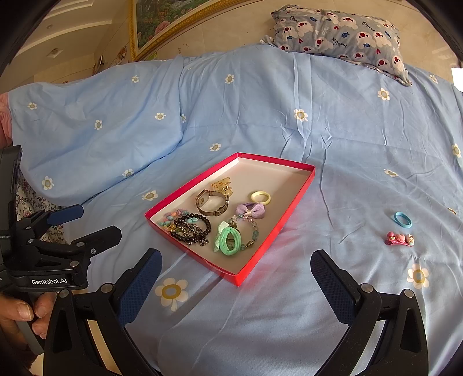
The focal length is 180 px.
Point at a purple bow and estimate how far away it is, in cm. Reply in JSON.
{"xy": [256, 212], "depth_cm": 28.1}
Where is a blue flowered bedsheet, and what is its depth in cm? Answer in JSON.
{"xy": [115, 140], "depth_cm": 57.0}
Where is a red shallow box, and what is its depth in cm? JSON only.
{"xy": [285, 179], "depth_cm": 36.7}
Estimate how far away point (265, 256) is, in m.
0.222
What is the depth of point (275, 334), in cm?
12.9
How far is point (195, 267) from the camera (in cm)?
22.2
